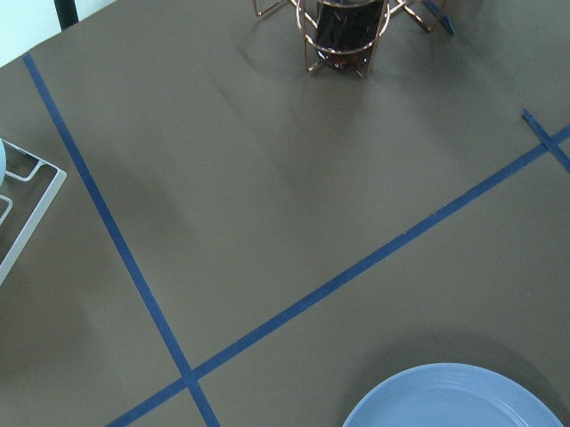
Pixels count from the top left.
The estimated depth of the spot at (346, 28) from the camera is 14 in.
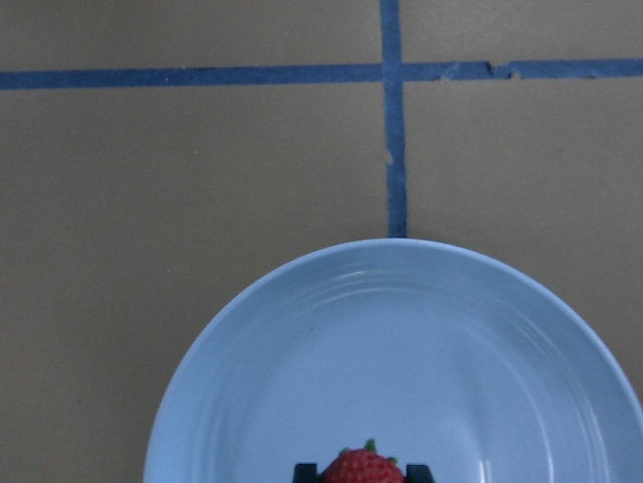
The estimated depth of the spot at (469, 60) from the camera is 9 in.
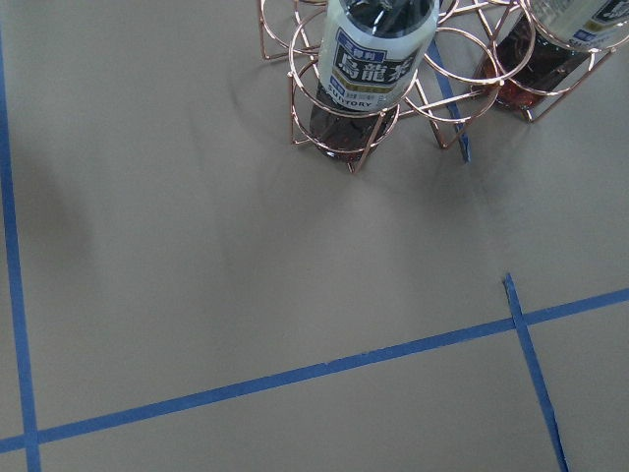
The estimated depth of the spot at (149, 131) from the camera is 16 in.
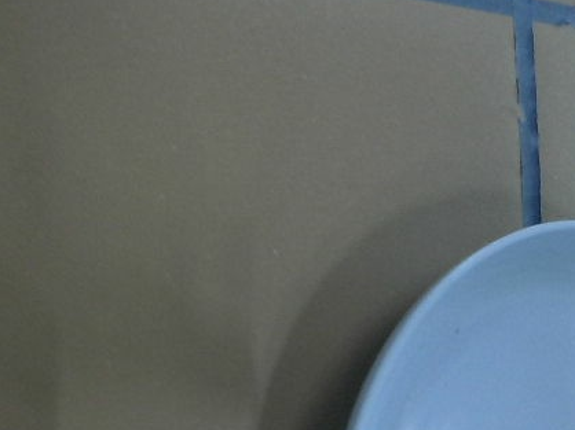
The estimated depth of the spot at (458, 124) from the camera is 9 in.
